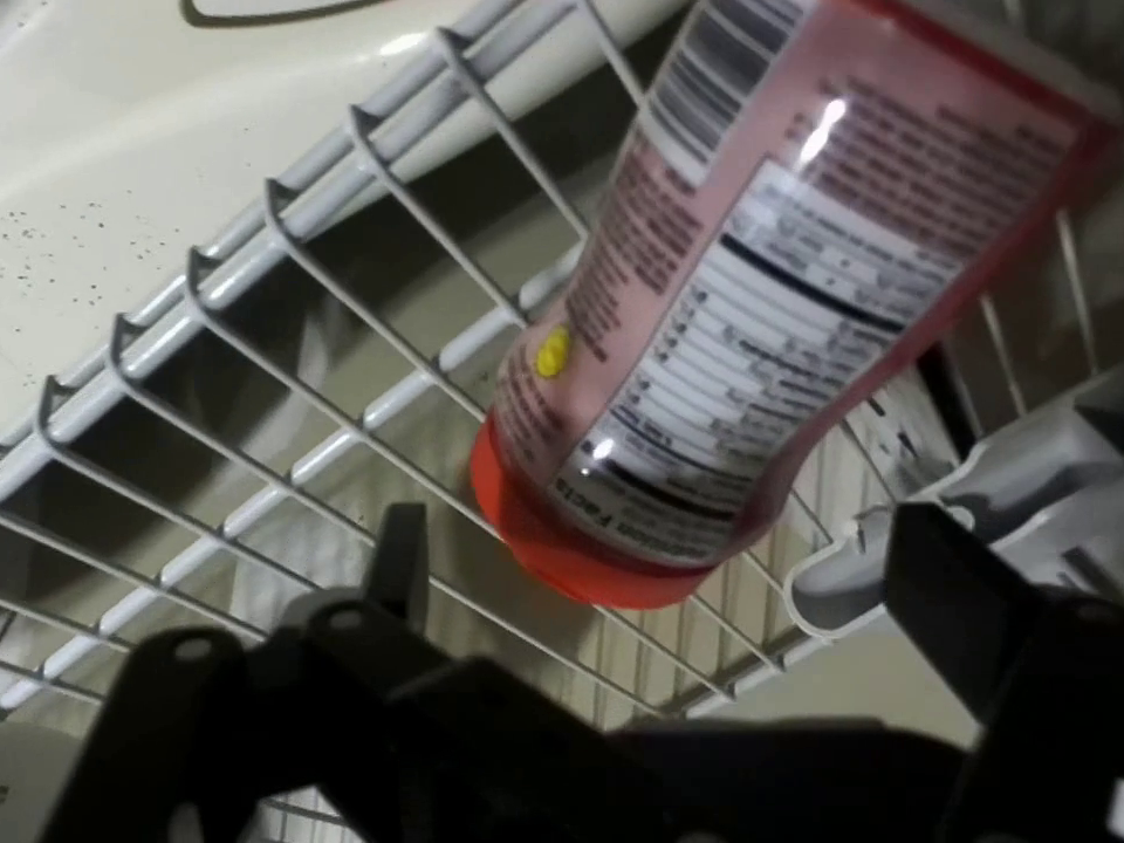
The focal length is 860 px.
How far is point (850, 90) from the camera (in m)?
0.124
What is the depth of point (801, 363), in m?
0.148
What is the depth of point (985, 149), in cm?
12.4
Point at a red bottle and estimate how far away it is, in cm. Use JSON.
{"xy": [753, 303], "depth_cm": 14.3}
